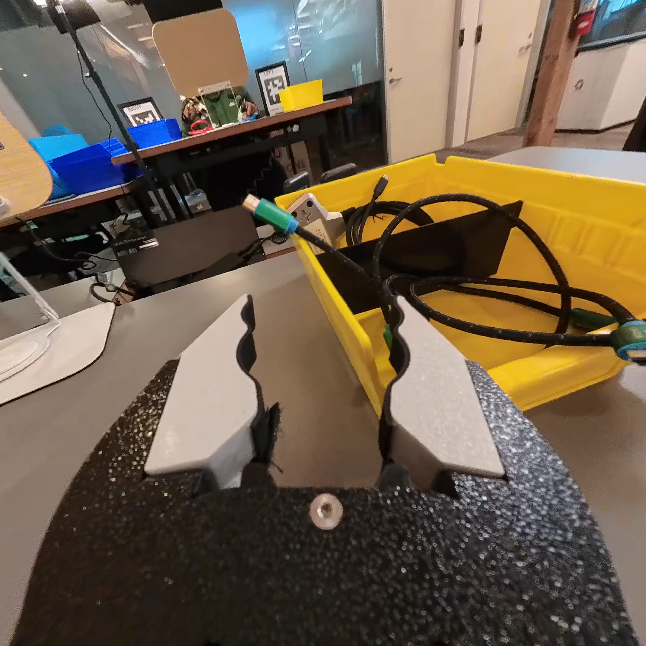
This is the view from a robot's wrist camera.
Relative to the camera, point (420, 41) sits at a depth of 10.4 feet.
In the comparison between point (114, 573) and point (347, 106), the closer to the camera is point (114, 573).
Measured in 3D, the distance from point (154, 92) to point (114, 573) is 13.2 feet.
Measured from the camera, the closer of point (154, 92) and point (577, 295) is point (577, 295).
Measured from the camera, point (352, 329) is 0.4 feet away.
